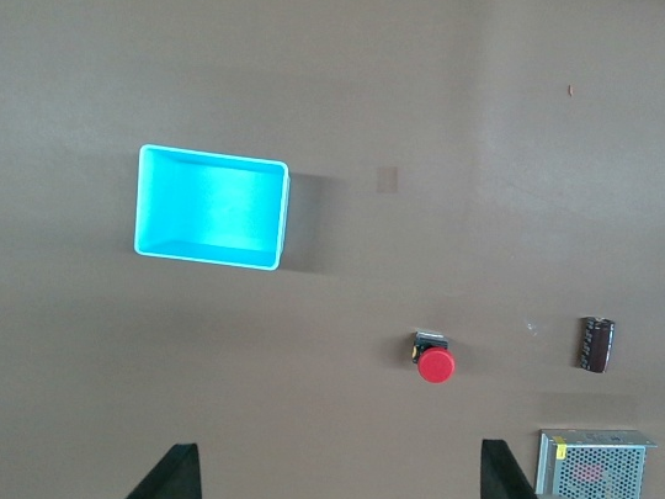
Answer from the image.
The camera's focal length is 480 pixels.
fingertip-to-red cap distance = 0.345 m
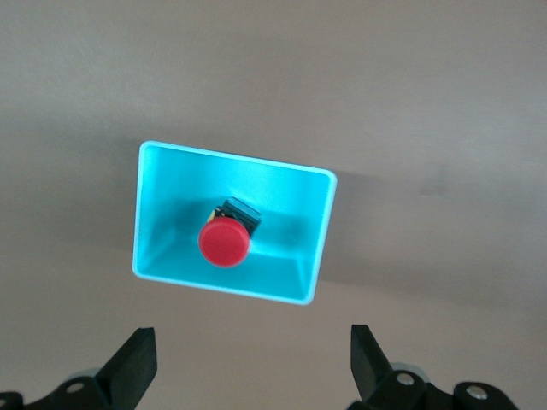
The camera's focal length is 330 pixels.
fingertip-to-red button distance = 0.092 m
